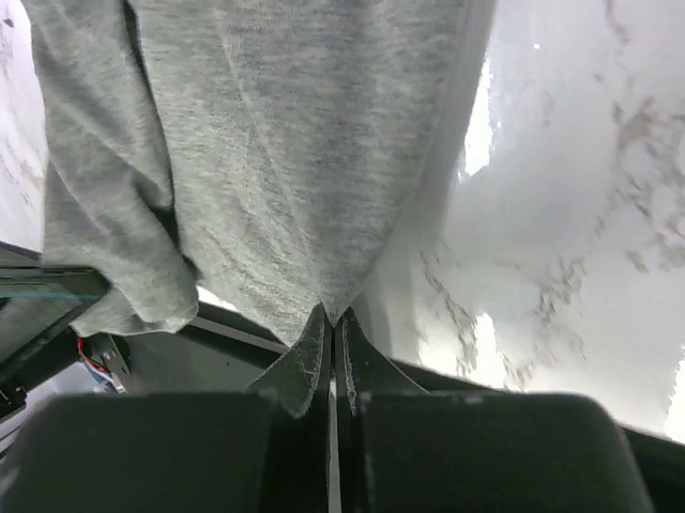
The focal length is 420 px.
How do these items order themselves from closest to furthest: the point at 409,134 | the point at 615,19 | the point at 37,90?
the point at 615,19
the point at 409,134
the point at 37,90

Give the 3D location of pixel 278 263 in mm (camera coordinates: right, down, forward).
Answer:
(-23, 2, 156)

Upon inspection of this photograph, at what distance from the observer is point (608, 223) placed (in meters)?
0.10

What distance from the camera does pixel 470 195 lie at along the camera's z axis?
12.1 centimetres

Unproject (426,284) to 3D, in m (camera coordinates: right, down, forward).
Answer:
(0.030, 0.010, 0.146)

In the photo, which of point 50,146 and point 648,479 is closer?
point 648,479

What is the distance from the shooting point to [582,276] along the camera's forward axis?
11.3 cm

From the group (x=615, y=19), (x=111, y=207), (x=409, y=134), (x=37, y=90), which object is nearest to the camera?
(x=615, y=19)

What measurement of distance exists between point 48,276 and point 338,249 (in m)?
0.13

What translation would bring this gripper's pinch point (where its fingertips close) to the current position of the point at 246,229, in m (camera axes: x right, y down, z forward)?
(-0.034, -0.031, 0.011)

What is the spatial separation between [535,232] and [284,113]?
80 millimetres

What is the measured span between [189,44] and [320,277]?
0.09m

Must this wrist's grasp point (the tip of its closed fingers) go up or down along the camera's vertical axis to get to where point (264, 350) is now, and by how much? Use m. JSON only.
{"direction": "down", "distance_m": 0.032}

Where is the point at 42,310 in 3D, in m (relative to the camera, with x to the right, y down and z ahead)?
(-0.127, 0.023, 0.176)

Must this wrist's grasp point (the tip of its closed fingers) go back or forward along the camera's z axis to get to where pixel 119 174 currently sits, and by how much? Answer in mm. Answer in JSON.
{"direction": "forward", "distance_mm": 25}

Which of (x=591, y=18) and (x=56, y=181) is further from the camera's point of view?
(x=56, y=181)

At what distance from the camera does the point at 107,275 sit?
7.27 inches

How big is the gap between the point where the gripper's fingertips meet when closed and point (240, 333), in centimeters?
11.5

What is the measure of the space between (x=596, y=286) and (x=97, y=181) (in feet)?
0.61

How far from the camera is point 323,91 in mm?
118

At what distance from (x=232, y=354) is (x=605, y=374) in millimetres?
196

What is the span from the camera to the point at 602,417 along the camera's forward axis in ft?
0.11

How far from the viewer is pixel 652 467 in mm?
130

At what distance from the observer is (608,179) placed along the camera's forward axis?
0.325ft

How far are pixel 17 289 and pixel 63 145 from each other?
0.06 meters

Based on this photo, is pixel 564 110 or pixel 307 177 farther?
pixel 307 177

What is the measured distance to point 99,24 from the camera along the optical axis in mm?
151
